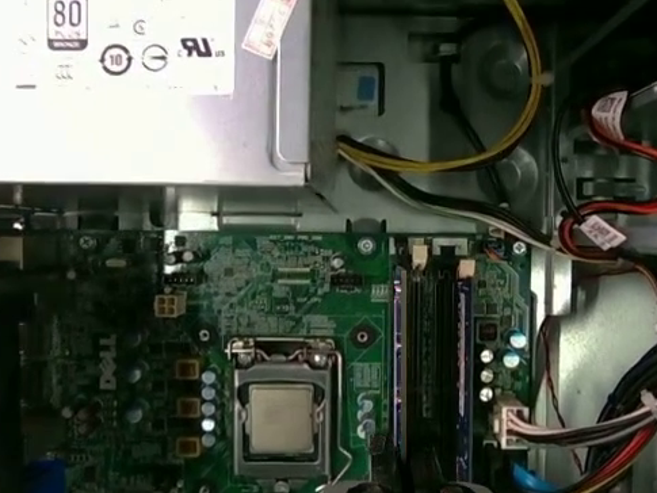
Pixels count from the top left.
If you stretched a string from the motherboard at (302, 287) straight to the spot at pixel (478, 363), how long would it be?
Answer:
about 8.9 cm
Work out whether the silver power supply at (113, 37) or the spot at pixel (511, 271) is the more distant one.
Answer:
the spot at pixel (511, 271)
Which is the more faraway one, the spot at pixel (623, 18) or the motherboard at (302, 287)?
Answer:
the motherboard at (302, 287)
